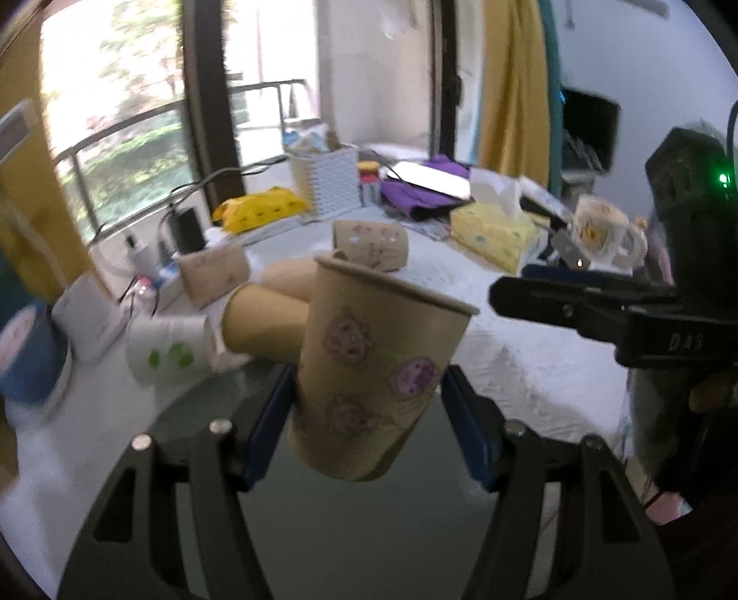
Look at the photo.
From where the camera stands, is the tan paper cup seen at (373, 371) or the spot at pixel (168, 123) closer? The tan paper cup seen at (373, 371) is nearer.
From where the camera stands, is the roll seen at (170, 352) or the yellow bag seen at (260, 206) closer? The roll is nearer.
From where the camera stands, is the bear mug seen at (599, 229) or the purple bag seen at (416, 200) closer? The bear mug is nearer.
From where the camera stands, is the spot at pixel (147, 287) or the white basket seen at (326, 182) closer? The spot at pixel (147, 287) is nearer.
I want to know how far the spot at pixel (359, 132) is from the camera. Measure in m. Around 2.125 m.
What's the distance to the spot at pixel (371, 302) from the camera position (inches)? 3.4 in, roughly.
